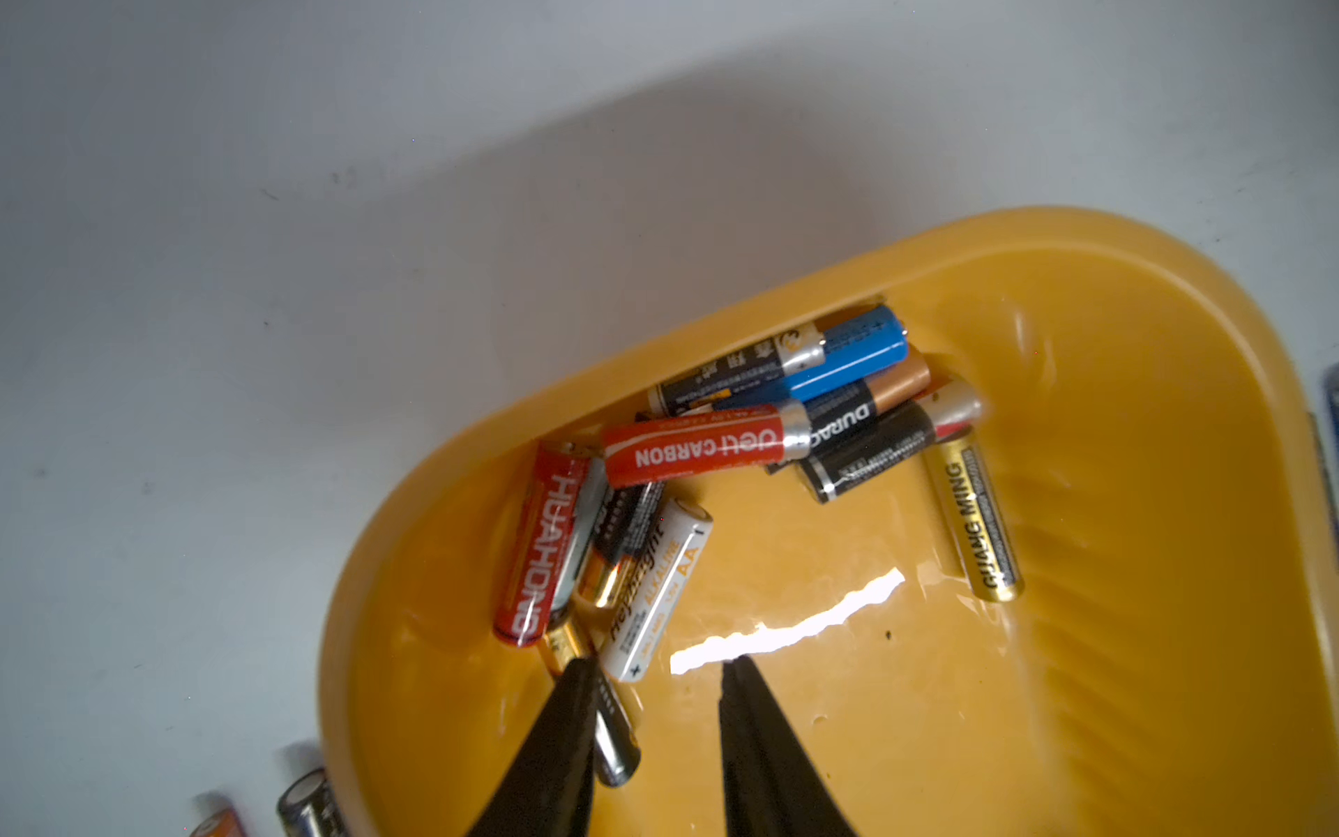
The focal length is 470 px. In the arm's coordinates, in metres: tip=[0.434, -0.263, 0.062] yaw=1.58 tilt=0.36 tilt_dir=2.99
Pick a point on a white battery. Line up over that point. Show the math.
White battery: at (676, 542)
Going straight down, the gripper lands at: (657, 600)
Error right in the picture ≈ 0.004 m
Error up in the picture ≈ 0.016 m
Picture right, in the arm's axes = (cos(yaw), sin(yaw)) = (cos(1.58), sin(1.58)) = (-0.009, 1.000)
Picture up, in the arm's axes = (-sin(yaw), cos(yaw)) = (-1.000, -0.009)
Move = error right × picture right + error up × picture up = 0.004 × (-0.009, 1.000) + 0.016 × (-1.000, -0.009) = (-0.016, 0.004) m
New position = tip + move = (0.434, -0.263) + (-0.016, 0.004) = (0.418, -0.259) m
Distance to move = √((-0.016)² + 0.004²) = 0.016 m
Lined up before moving (within 0.02 m)? 0.016 < 0.02, so yes
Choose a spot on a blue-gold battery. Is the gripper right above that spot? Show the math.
Blue-gold battery: at (867, 341)
Going straight down, the gripper lands at: (657, 600)
Error right in the picture ≈ 0.048 m
Error up in the picture ≈ 0.064 m
Picture right, in the arm's axes = (cos(yaw), sin(yaw)) = (cos(1.58), sin(1.58)) = (-0.009, 1.000)
Picture up, in the arm's axes = (-sin(yaw), cos(yaw)) = (-1.000, -0.009)
Move = error right × picture right + error up × picture up = 0.048 × (-0.009, 1.000) + 0.064 × (-1.000, -0.009) = (-0.064, 0.047) m
New position = tip + move = (0.434, -0.263) + (-0.064, 0.047) = (0.370, -0.216) m
Distance to move = √((-0.064)² + 0.047²) = 0.079 m
Lined up (within 0.02 m)? 0.079 ≥ 0.02, so no
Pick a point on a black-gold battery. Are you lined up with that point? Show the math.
Black-gold battery: at (959, 478)
Going straight down, the gripper lands at: (657, 600)
Error right in the picture ≈ 0.080 m
Error up in the picture ≈ 0.029 m
Picture right, in the arm's axes = (cos(yaw), sin(yaw)) = (cos(1.58), sin(1.58)) = (-0.009, 1.000)
Picture up, in the arm's axes = (-sin(yaw), cos(yaw)) = (-1.000, -0.009)
Move = error right × picture right + error up × picture up = 0.080 × (-0.009, 1.000) + 0.029 × (-1.000, -0.009) = (-0.030, 0.080) m
New position = tip + move = (0.434, -0.263) + (-0.030, 0.080) = (0.404, -0.183) m
Distance to move = √((-0.030)² + 0.080²) = 0.085 m
Lined up (within 0.02 m)? 0.085 ≥ 0.02, so no
